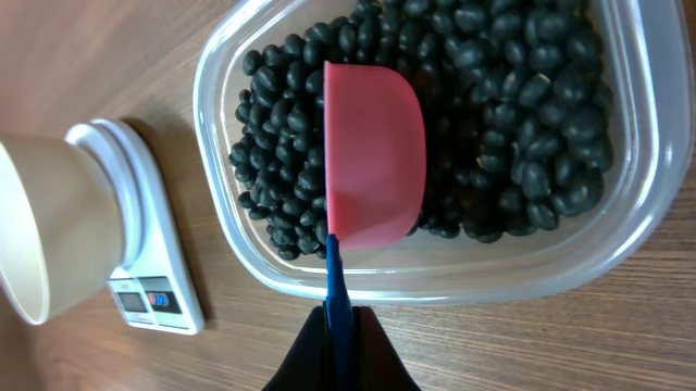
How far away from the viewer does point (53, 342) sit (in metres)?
0.701

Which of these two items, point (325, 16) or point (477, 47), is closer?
point (477, 47)

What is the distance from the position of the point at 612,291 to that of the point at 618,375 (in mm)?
37

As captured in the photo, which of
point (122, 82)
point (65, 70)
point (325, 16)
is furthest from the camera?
point (65, 70)

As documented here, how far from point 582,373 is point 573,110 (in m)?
0.129

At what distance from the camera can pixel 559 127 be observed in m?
0.096

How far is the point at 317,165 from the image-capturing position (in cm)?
13.5

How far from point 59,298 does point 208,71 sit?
240mm

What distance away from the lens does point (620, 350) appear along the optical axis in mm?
145

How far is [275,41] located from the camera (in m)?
0.146

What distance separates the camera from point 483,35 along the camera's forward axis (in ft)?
0.341

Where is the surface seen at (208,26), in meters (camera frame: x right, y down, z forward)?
(-0.098, -0.122, 0.253)

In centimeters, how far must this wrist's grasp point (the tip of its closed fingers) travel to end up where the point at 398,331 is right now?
12.7

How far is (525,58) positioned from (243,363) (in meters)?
0.319

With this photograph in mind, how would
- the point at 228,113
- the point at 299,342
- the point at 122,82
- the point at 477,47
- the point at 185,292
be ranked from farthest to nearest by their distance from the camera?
the point at 122,82 → the point at 185,292 → the point at 228,113 → the point at 477,47 → the point at 299,342

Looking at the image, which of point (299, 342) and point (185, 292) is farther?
point (185, 292)

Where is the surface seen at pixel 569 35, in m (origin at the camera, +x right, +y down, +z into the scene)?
(0.058, -0.041, 0.090)

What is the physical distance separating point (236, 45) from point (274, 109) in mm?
34

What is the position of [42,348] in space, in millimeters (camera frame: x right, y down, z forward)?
(-663, 338, 769)

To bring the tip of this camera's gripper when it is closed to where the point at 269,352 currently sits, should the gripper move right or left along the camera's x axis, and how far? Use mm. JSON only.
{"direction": "left", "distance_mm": 61}

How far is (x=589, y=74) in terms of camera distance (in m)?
0.089

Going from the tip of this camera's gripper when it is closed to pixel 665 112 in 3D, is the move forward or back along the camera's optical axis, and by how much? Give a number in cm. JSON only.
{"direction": "back", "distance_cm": 2.2}

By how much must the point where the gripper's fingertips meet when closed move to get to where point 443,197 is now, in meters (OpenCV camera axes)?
(0.034, -0.034, 0.026)

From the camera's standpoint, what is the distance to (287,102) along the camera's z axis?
0.447 ft

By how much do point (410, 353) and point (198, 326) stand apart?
0.686 feet

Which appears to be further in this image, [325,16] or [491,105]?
[325,16]

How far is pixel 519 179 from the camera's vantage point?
0.345ft
